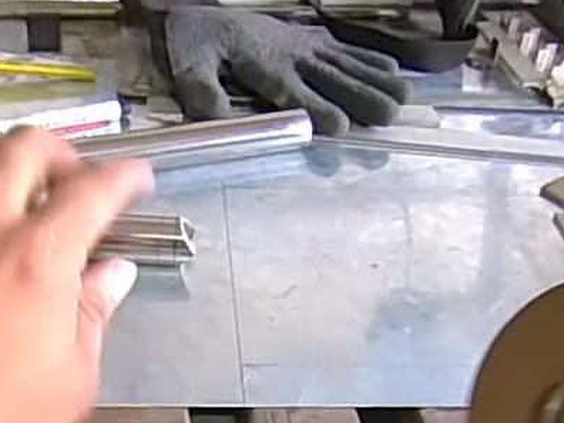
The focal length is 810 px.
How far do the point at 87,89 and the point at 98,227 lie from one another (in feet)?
0.997

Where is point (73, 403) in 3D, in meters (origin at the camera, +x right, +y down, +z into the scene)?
(-0.077, 0.071, 0.288)

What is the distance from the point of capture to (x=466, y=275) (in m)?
0.455

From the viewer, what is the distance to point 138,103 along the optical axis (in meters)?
0.561

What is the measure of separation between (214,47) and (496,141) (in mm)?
209

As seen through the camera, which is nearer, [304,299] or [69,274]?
[69,274]

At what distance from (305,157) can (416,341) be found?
174 millimetres

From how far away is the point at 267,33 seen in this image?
1.981 feet

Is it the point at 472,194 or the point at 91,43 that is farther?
the point at 91,43

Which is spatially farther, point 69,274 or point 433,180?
point 433,180

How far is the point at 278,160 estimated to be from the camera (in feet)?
1.743

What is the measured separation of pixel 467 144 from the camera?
57.7 cm

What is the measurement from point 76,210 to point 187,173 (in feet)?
0.706

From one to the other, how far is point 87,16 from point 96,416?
0.434m

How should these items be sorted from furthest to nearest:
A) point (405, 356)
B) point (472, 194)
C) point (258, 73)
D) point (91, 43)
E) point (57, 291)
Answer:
point (91, 43)
point (258, 73)
point (472, 194)
point (405, 356)
point (57, 291)

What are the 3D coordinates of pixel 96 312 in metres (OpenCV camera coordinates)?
(-0.075, 0.041, 0.322)

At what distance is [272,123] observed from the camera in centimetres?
52.6

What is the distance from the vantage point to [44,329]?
26.6cm

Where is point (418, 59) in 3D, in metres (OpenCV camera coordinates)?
(0.102, -0.114, 0.637)

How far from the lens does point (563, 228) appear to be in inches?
19.68

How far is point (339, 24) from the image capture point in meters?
0.679

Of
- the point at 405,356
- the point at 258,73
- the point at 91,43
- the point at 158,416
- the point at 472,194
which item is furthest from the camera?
the point at 91,43

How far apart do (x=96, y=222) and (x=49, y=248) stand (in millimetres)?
27
